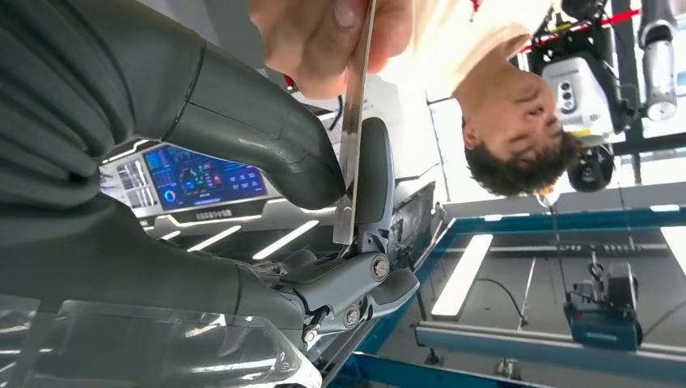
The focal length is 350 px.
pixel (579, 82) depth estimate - 140cm
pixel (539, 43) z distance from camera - 160cm
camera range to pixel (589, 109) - 141cm
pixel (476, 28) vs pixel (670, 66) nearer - pixel (476, 28)
